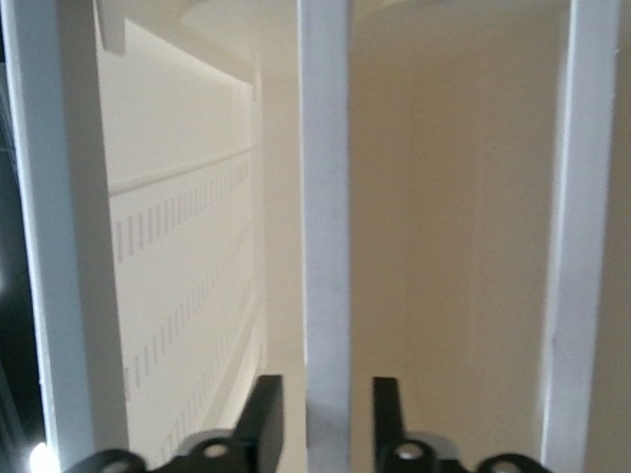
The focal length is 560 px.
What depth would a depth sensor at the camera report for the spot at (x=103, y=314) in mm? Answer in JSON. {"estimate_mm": 152}
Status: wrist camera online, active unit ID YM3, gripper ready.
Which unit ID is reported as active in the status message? The active unit ID is YM3.
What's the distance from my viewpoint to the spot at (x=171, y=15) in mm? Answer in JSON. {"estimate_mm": 192}
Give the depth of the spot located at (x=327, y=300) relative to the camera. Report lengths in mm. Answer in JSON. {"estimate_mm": 136}
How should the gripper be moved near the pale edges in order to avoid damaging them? Slowly, avoiding any scraping contact
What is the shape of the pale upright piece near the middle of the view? A long, straight, narrow strip
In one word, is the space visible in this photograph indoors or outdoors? Indoors
